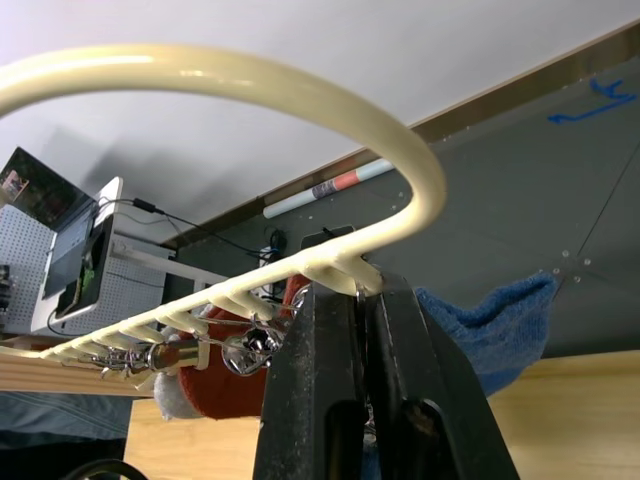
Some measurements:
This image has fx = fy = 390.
1. Find the distance between the point at [590, 258] and the camera. Measure in cm.
84.2 cm
2. Which object has the greater depth, the point at [59, 201] or the point at [544, 417]?
The point at [59, 201]
3. Which sits closer to the camera, the point at [12, 203] or the point at [634, 61], in this frame?
The point at [634, 61]
4. Camera-to-point at [239, 306] range in cm?
9.6 cm
5. Estimate how far from the lens the point at [535, 57] is. Measure in cm.
95.8 cm
6. Can you estimate how far the point at [239, 306] is from the point at [590, 258] in cm?
96.5 cm
